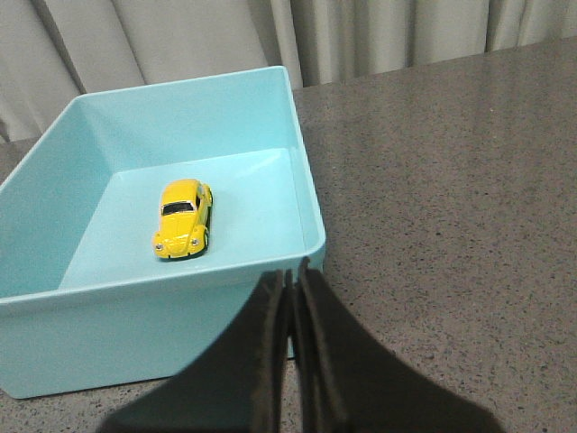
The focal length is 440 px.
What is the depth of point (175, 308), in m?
0.256
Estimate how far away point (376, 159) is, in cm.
50.4
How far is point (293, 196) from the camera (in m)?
0.462
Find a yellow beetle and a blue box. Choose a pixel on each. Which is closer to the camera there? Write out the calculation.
Yellow beetle: pixel (181, 236), depth ≈ 39.0 cm
Blue box: pixel (99, 313), depth ≈ 25.1 cm
Depths: 25.1 < 39.0
Answer: blue box
